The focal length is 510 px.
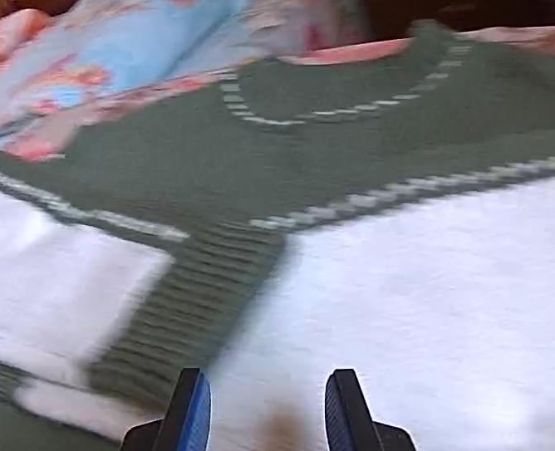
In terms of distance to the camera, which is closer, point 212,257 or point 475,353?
point 475,353

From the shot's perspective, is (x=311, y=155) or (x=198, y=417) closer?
(x=198, y=417)

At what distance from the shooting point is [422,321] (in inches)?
6.07

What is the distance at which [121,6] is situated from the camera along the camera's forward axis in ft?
3.18

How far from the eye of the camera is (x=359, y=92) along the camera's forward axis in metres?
0.26

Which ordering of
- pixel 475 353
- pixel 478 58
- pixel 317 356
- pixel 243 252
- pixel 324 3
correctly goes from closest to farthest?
pixel 475 353 → pixel 317 356 → pixel 243 252 → pixel 478 58 → pixel 324 3

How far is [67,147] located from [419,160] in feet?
0.79

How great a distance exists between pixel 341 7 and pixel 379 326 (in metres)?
1.22

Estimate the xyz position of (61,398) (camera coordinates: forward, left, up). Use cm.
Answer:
(18.1, 8.6, -6.8)

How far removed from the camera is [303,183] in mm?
225

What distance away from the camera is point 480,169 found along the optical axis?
7.32 inches

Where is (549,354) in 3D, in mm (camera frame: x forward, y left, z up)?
(128, -78, -36)

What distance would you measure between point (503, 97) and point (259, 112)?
0.13m

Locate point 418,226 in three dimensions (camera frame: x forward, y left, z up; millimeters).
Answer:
(178, -50, 0)

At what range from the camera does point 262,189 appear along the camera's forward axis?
0.23 meters

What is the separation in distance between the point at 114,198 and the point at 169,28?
781 millimetres

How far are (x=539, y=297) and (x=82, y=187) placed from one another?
239 mm

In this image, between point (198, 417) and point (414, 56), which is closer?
point (198, 417)

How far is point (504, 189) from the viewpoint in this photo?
0.17 meters

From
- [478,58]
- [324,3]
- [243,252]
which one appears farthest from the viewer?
[324,3]

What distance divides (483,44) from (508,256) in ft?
0.47

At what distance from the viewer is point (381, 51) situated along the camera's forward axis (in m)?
0.32

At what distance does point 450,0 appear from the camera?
1.12m
